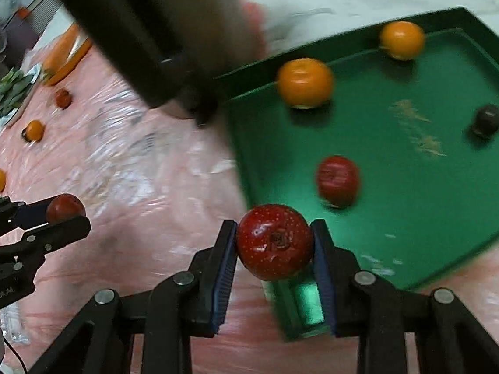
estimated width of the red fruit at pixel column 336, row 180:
2.9 centimetres
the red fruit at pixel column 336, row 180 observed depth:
16.7 centimetres
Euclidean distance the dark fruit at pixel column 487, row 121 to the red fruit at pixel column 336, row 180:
14.0 centimetres
